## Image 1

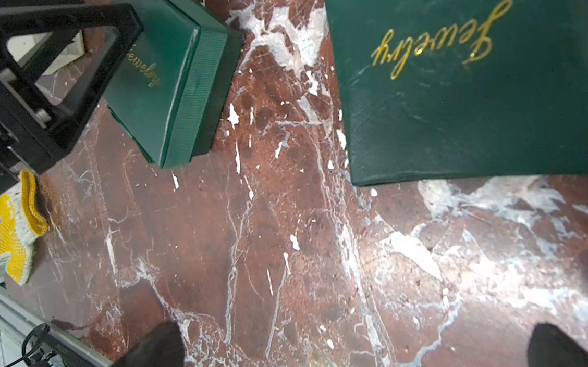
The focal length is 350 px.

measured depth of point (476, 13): 8.9 cm.
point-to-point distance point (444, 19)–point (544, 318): 11.3 cm.
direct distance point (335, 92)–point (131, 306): 29.8 cm.
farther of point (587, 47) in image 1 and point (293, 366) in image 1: Point (293, 366) in image 1.
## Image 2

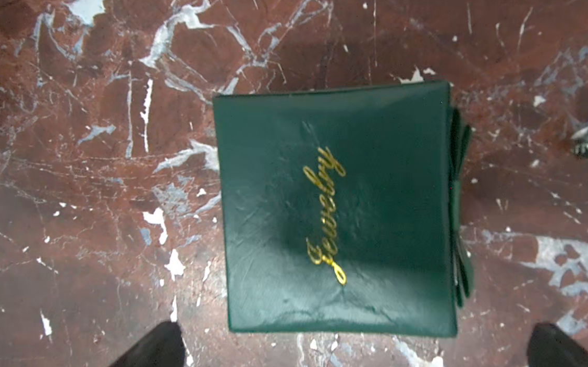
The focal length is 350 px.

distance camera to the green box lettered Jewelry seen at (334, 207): 12.2 cm.
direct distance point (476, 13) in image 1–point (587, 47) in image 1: 2.9 cm.
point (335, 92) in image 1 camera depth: 17.2 cm.
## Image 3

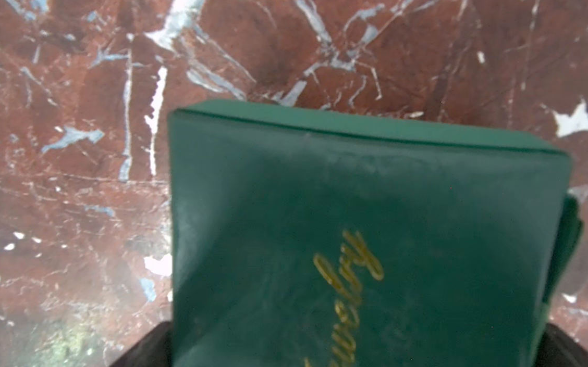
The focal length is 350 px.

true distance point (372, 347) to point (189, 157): 5.5 cm.
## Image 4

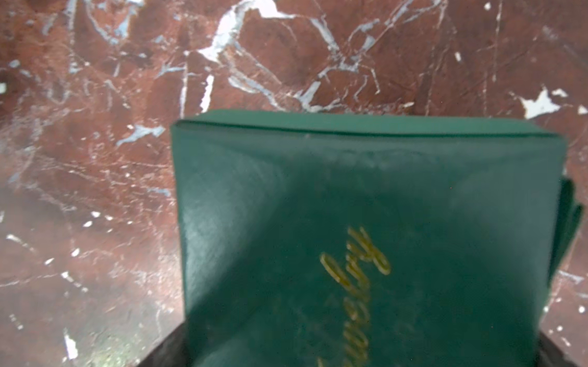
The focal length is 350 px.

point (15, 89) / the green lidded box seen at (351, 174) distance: 16.3 cm.
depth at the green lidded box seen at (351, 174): 7.3 cm.
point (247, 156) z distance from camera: 7.8 cm.
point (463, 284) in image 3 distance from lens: 7.3 cm.
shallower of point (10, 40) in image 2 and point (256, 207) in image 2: Point (256, 207) in image 2.
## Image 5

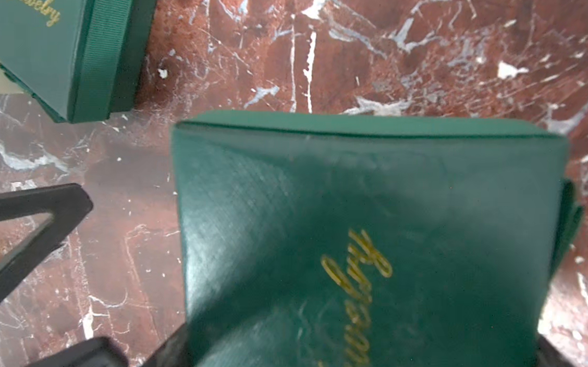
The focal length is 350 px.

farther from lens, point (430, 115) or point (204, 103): Point (204, 103).
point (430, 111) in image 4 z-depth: 12.2 cm.
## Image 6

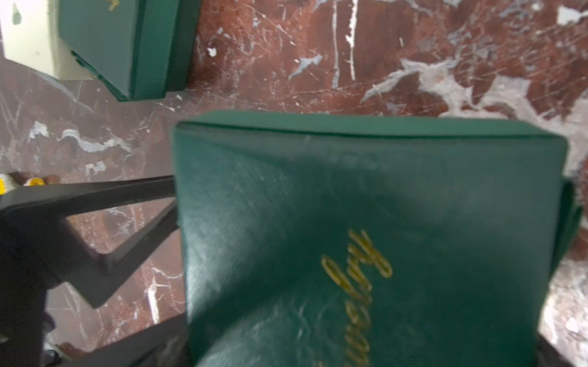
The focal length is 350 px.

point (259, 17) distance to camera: 17.6 cm.
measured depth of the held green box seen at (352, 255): 7.7 cm.
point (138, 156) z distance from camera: 27.8 cm.
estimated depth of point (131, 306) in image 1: 37.2 cm.
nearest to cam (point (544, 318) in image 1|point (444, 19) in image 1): Point (444, 19) in image 1.
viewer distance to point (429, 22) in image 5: 12.0 cm.
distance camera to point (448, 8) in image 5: 11.6 cm.
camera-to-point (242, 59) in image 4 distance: 13.7 cm.
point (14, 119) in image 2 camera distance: 20.2 cm.
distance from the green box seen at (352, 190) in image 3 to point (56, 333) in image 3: 13.4 cm.
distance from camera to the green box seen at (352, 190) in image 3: 7.3 cm.
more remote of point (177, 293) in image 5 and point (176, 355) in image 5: Point (177, 293) in image 5.
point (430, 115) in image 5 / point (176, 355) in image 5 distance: 10.6 cm.
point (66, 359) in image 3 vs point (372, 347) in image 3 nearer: Point (372, 347) in image 3.
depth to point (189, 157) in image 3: 7.9 cm.
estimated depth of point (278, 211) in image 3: 7.8 cm.
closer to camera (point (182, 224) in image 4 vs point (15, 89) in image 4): Point (182, 224) in image 4.
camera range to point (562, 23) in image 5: 9.8 cm.
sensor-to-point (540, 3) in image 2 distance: 12.2 cm.
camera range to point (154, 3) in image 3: 10.6 cm.
